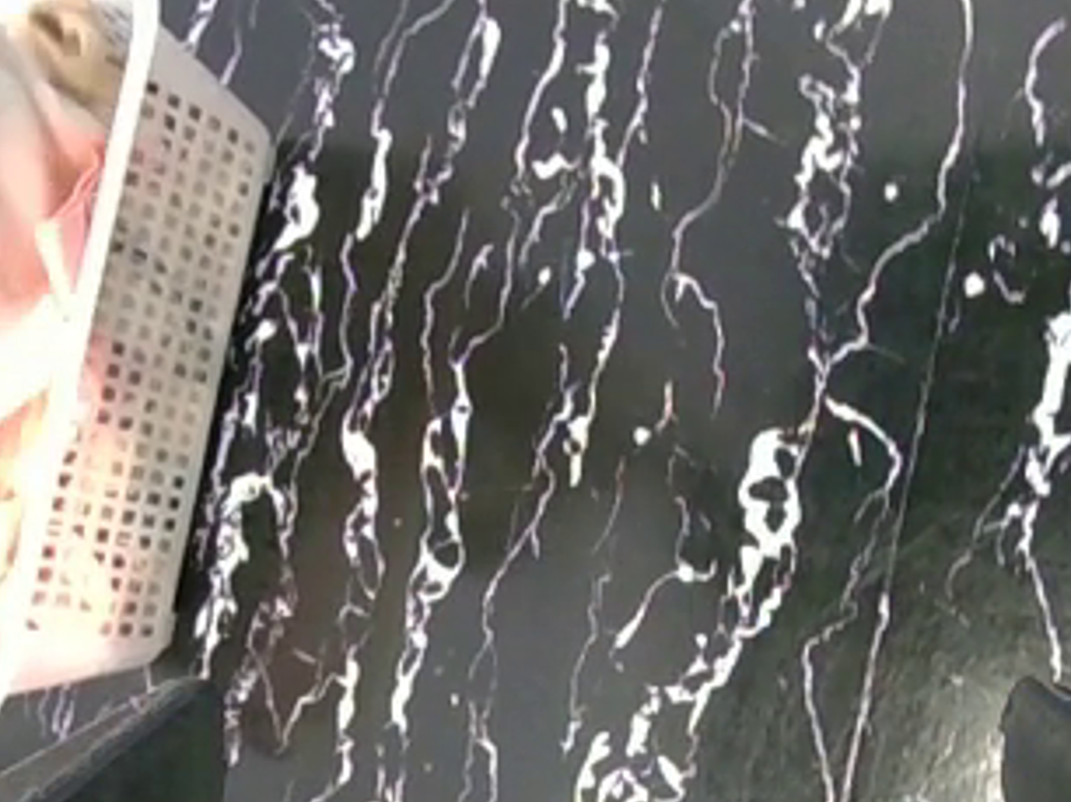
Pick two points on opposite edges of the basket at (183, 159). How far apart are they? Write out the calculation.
Physical span ≈ 29.7 cm
Opposite edges: (21, 690), (158, 21)
Span in pixels = √((158 - 21)² + (690 - 21)²) = 683 px
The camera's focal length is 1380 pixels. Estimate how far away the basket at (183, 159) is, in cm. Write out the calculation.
Distance = focal length × physical span / span in pixels = 1380 × 29.7 / 683 = 60.0 cm
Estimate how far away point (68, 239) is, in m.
0.603
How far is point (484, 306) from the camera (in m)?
0.579
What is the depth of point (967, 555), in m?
0.429
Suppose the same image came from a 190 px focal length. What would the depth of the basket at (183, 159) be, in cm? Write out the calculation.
Distance = focal length × physical span / span in pixels = 190 × 29.7 / 683 = 8.3 cm
